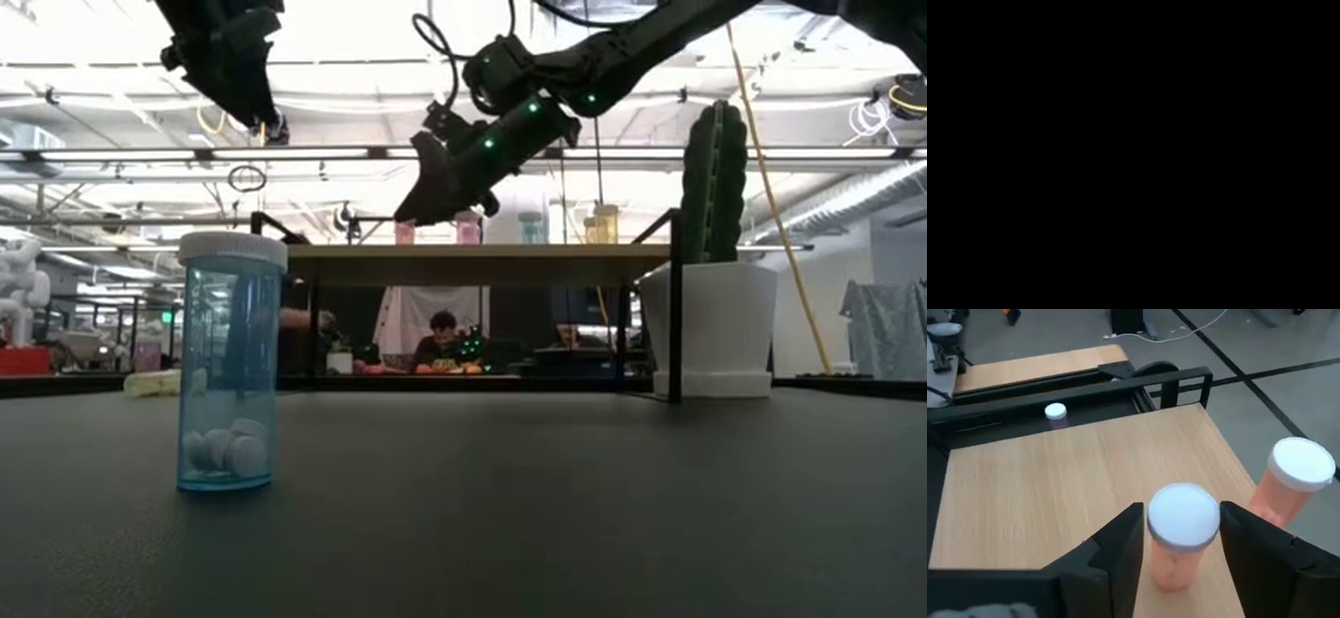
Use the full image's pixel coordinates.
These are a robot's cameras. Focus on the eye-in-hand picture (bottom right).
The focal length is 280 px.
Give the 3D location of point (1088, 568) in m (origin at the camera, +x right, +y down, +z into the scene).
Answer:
(-0.009, 0.022, 0.058)

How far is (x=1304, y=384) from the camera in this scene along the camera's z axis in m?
1.93

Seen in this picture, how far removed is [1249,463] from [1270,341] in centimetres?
151.3

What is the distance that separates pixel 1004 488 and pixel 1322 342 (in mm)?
2985

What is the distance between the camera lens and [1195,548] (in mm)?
94

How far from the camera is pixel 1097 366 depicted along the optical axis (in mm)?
532

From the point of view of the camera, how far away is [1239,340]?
237.5cm

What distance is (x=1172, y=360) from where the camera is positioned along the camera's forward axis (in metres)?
2.16

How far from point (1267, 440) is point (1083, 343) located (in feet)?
5.50

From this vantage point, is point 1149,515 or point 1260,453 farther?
point 1260,453

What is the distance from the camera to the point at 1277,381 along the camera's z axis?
196.5cm

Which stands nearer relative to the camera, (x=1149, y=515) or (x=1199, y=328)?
(x=1149, y=515)

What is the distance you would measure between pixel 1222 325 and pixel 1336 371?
1.08 metres

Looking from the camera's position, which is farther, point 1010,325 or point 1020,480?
point 1010,325

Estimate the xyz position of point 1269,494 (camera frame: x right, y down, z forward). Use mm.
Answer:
(66, 15, 129)

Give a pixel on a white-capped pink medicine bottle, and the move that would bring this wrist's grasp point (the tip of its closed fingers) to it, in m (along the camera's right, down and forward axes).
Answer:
(1179, 534), offset (-0.003, 0.006, -0.011)

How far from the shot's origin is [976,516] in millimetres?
172

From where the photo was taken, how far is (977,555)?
0.16m
